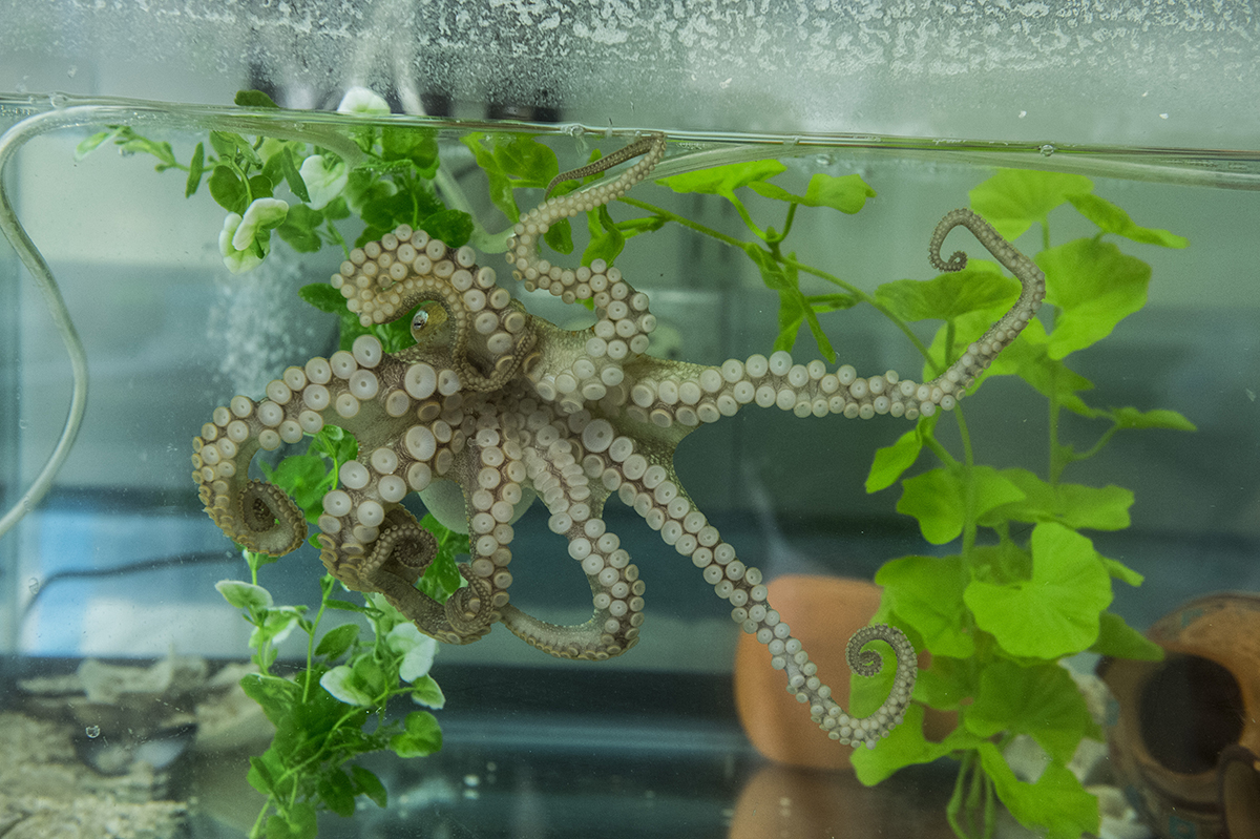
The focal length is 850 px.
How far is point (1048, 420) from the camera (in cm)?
58.0
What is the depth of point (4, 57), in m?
0.481
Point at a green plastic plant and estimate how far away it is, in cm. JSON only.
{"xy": [339, 656], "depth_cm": 53.3}
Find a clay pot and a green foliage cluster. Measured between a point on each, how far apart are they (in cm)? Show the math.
Clay pot: pixel (825, 648), depth: about 53.0 cm
Green foliage cluster: pixel (1020, 518), depth: about 53.4 cm
Gap in the image plane: about 14.7 cm
Depth gap = 53.4 - 53.0 = 0.4 cm
Straight-line distance = sqrt(gap in the image plane^2 + depth gap^2) = sqrt(14.7^2 + 0.4^2) = 14.7 cm
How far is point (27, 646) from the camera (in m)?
0.585
